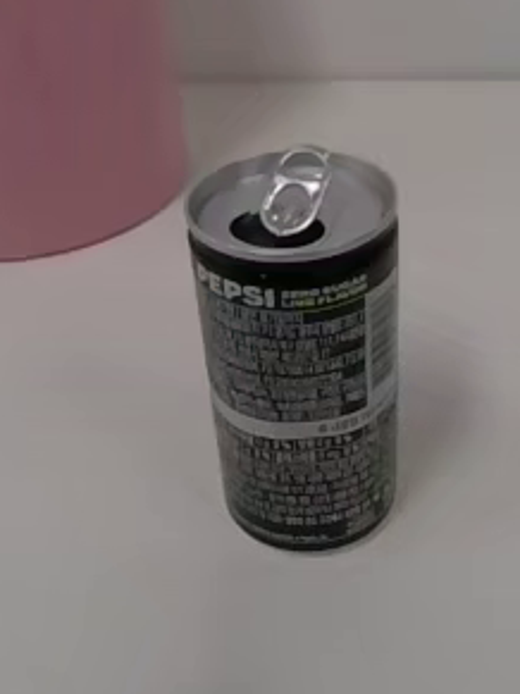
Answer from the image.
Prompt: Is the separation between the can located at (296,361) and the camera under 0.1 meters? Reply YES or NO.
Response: NO.

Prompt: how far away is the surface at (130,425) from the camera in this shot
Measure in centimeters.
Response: Somewhere near 31.7 centimeters.

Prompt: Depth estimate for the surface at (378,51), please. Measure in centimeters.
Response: Looks like 52.6 centimeters.

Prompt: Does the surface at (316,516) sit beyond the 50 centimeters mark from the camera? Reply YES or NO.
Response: NO.

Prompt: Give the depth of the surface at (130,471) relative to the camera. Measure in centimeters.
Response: The surface at (130,471) sits about 30.0 centimeters away.

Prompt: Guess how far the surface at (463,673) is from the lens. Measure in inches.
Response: The depth is 9.1 inches.

